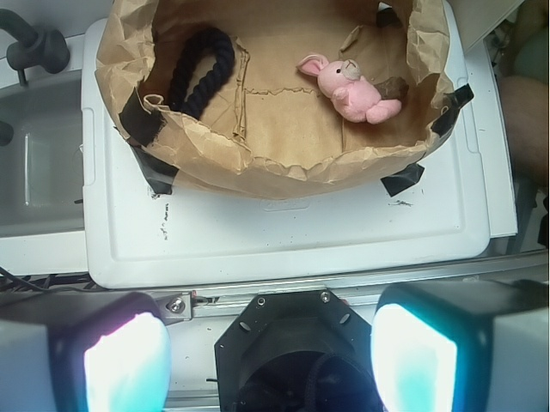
**Question:** Camera distance of the crumpled brown paper bag at pixel (257, 167), in centimetres? Tell me briefly.
**Answer:** The depth is 15.1 centimeters.

**Question:** I'd like the distance from the camera to the white plastic lid at pixel (284, 240). (Unit: centimetres) Tell me briefly.
**Answer:** The depth is 27.7 centimeters.

**Question:** Where along the depth axis is the pink bunny at pixel (349, 87), counting from the camera, in centimetres? Tell me briefly.
**Answer:** It's about 24.8 centimeters away.

**Question:** Let me know the depth of pixel (241, 286). (Unit: centimetres) Tell me briefly.
**Answer:** Depth: 27.2 centimeters.

**Question:** How far away does pixel (134, 96) sit from the point where this was shot, in centimetres? Tell me briefly.
**Answer:** About 15.9 centimeters from the camera.

